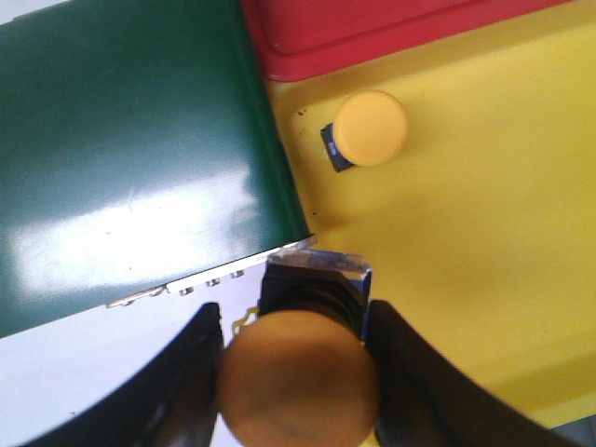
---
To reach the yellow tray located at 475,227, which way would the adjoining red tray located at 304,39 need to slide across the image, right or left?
Right
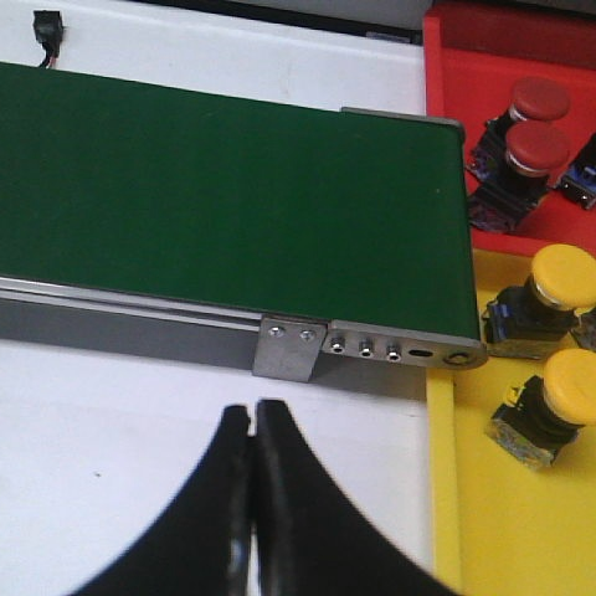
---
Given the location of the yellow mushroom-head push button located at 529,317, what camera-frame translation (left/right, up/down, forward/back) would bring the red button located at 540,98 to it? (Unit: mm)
28 mm to the left, 134 mm down, 47 mm back
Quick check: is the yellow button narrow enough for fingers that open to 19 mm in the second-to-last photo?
No
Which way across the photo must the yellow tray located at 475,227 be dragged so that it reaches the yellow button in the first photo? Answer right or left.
Left
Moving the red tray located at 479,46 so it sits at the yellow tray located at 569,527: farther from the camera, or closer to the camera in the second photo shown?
Closer
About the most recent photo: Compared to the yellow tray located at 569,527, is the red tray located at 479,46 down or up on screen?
Up
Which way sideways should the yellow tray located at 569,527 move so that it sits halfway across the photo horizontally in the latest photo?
Left
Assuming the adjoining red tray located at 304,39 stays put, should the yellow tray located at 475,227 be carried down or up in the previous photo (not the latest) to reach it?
Up
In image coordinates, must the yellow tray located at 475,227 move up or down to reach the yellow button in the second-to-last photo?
Up
